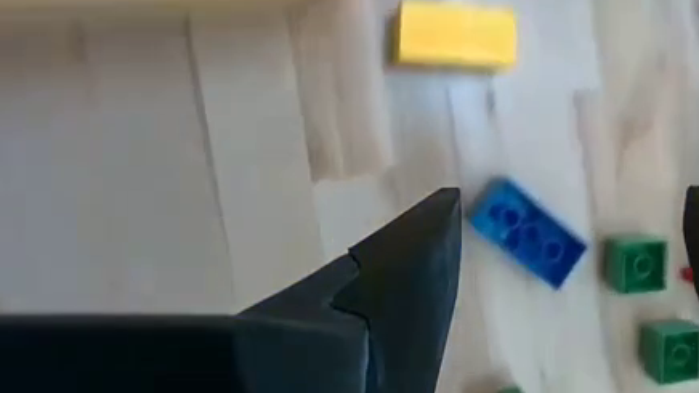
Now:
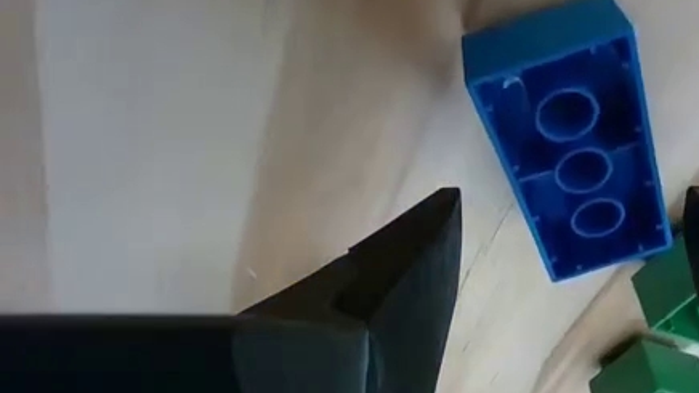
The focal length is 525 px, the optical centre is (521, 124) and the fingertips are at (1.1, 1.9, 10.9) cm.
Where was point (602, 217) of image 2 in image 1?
[554, 249]
